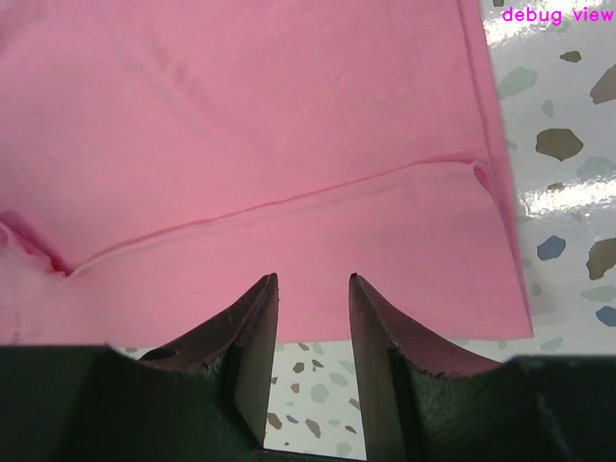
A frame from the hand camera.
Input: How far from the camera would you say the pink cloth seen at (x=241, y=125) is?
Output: Approximately 26.2 cm
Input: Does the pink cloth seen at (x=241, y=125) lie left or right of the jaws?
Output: Left
